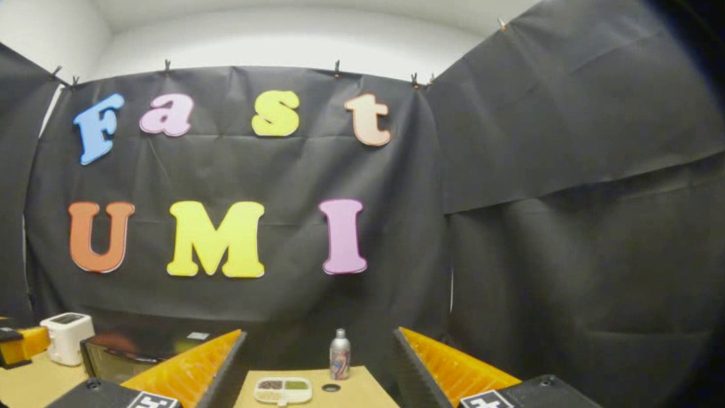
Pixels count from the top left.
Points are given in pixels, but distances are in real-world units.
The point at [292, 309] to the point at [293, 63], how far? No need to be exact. 130 centimeters
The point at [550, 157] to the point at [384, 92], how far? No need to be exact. 85 centimeters
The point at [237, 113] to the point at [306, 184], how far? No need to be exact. 46 centimeters
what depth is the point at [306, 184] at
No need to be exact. 104 centimeters
